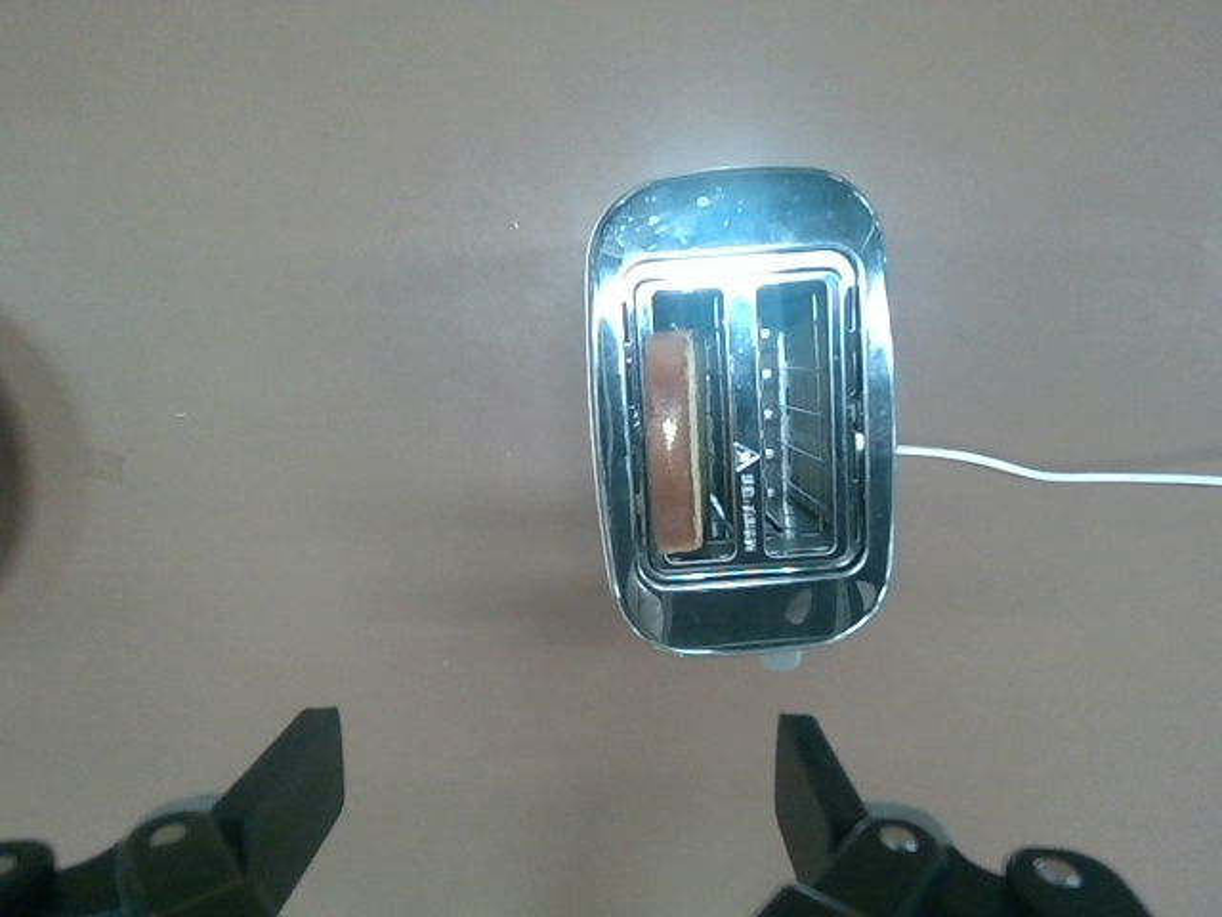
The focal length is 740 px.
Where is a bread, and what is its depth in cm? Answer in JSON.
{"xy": [673, 444], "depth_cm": 32.5}
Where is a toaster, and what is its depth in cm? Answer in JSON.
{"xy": [741, 608], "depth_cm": 38.7}
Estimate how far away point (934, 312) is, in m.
0.551
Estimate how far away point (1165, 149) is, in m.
0.535
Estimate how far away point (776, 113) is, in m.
0.533
